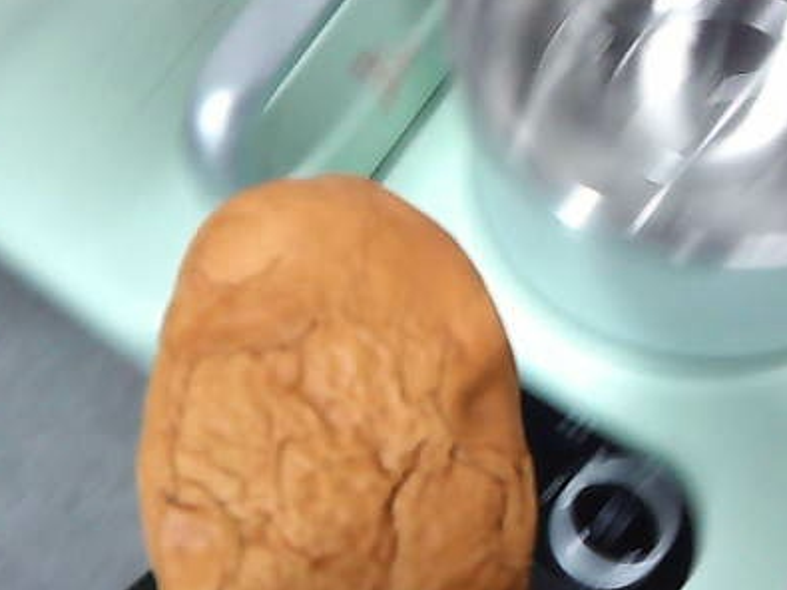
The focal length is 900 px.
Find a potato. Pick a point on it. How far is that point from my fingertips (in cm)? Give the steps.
Where the fingertips would meet: pixel (348, 583), depth: about 12.3 cm
Potato: pixel (335, 491), depth: about 9.9 cm
Forward = object depth - fingertip depth = 9.9 - 12.3 = -2.4 cm
Right of the fingertips: about -0.2 cm
Down from the fingertips: about -1.6 cm
Distance = sqrt(forward^2 + right^2 + down^2) = sqrt((-2.4)^2 + (-0.2)^2 + (-1.6)^2) = 2.9 cm
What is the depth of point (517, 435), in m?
0.109
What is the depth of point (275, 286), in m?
0.108
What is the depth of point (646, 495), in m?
0.258
